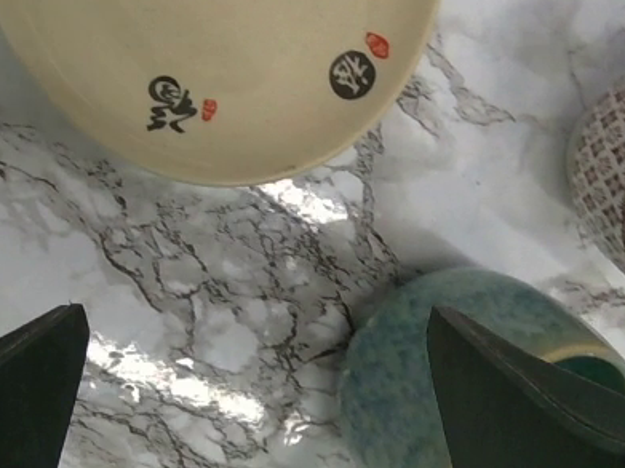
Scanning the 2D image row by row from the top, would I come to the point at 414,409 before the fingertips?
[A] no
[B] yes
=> A
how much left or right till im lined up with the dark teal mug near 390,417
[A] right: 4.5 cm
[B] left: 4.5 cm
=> A
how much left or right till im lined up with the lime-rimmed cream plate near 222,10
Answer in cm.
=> Left: 1.3 cm
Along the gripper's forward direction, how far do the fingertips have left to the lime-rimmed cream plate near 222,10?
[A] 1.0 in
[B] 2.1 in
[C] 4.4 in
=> C
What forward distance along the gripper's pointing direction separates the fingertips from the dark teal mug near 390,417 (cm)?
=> 1.5 cm
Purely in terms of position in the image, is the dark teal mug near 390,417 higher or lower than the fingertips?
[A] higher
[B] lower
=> B
